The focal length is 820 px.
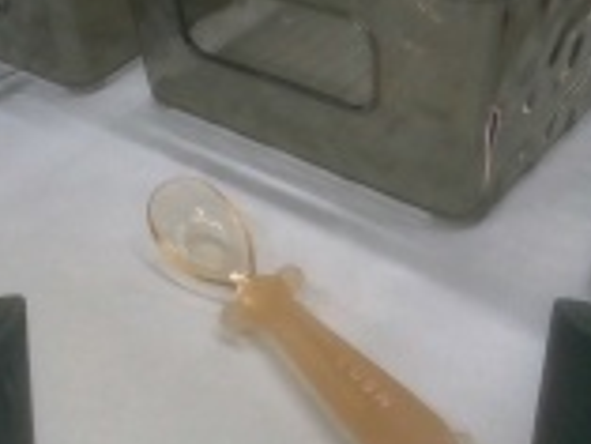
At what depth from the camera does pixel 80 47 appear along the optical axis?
33.4cm

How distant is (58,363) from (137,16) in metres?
0.141

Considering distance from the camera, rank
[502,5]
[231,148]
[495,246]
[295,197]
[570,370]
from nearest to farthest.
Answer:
[570,370]
[502,5]
[495,246]
[295,197]
[231,148]

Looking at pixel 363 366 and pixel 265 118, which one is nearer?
pixel 363 366

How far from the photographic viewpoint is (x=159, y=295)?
25.1 cm

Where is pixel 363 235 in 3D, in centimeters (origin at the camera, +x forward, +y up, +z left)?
(26.5, -0.5, -2.1)

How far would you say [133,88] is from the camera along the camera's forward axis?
0.344m

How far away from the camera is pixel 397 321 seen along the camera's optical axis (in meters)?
0.237

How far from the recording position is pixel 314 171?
292 millimetres

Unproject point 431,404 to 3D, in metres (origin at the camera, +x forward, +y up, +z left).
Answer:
(0.214, -0.048, -0.035)

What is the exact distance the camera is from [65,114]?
33.4 cm

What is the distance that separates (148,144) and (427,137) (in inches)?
4.47

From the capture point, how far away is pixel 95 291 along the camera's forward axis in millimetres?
254

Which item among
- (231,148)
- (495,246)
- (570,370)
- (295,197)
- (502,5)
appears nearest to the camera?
(570,370)

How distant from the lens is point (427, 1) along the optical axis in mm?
223

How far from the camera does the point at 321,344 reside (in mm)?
224

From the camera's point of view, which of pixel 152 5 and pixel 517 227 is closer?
pixel 517 227

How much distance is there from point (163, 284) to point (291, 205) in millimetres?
53

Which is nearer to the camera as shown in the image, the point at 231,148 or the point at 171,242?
the point at 171,242

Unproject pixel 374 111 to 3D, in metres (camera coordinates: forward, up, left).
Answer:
(0.257, 0.033, -0.023)

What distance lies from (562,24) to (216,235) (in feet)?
0.397

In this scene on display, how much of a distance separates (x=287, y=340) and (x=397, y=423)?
0.138 ft

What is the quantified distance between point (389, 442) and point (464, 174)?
8.9 centimetres
